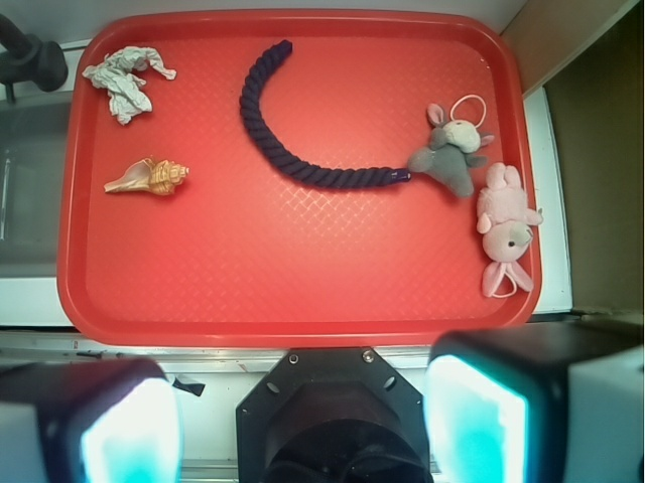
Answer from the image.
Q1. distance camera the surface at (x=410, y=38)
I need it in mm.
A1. Depth: 304 mm.

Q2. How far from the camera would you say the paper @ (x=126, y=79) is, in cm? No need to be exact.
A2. Close to 28 cm.

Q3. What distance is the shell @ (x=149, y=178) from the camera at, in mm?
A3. Roughly 274 mm from the viewpoint.

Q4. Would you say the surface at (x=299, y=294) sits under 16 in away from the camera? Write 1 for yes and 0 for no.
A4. 1

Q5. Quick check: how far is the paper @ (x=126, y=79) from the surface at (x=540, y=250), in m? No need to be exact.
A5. I'd say 0.39 m.

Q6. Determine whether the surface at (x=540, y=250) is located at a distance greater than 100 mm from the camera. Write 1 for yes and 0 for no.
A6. 1

